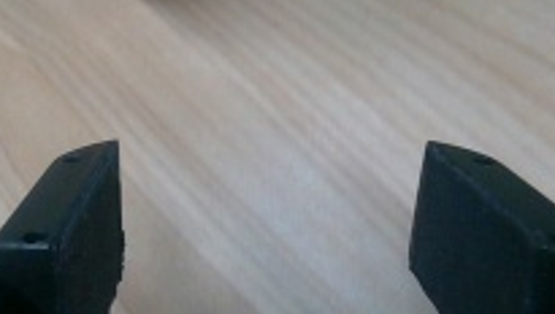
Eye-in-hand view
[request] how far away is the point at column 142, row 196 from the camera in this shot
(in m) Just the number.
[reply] 0.14
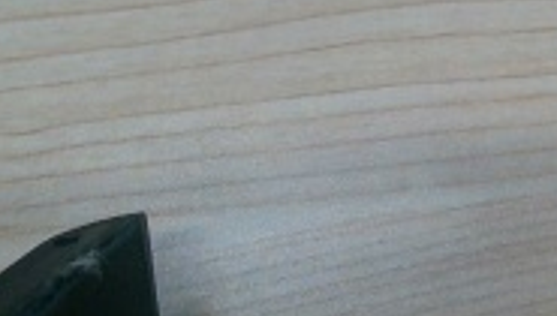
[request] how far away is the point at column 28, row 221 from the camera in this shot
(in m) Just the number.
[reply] 0.12
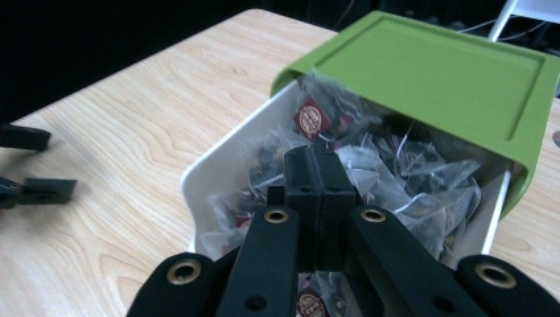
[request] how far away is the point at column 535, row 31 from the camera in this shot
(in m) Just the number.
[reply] 1.52
